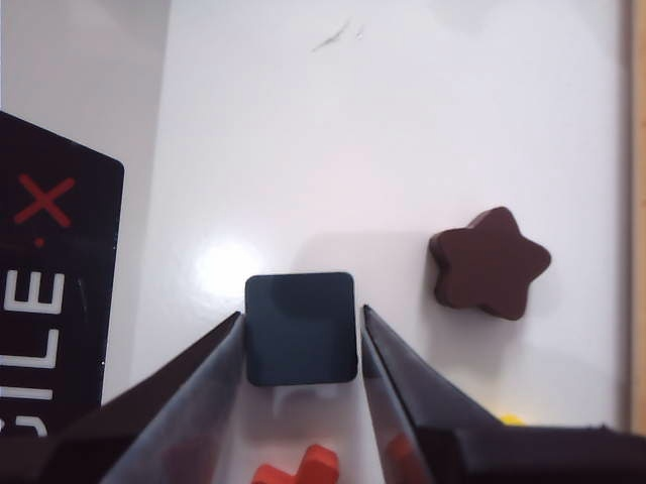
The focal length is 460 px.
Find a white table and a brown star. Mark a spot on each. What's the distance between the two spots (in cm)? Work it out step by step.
White table: pixel (404, 130), depth ≈ 14.5 cm
Brown star: pixel (491, 262), depth ≈ 13.3 cm
Offset across the image ≈ 4.7 cm
Depth offset = 14.5 - 13.3 = 1.2 cm
Distance = √(offset across the image² + depth offset²) = √(4.7² + 1.2²) = 4.9 cm
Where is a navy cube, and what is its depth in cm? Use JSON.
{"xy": [301, 328], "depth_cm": 12.8}
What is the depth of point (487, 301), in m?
0.132
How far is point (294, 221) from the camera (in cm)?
14.6
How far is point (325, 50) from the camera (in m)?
0.147
